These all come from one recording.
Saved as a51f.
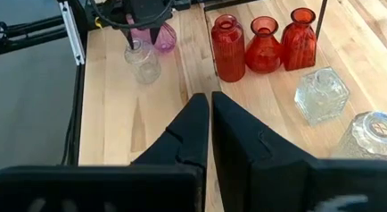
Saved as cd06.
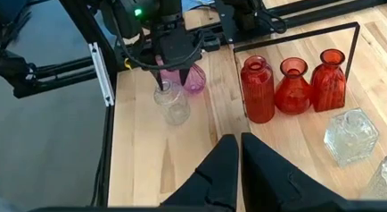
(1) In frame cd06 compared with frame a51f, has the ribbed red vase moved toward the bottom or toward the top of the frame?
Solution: toward the bottom
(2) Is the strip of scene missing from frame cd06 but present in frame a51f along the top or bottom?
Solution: bottom
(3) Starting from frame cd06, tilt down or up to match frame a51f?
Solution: down
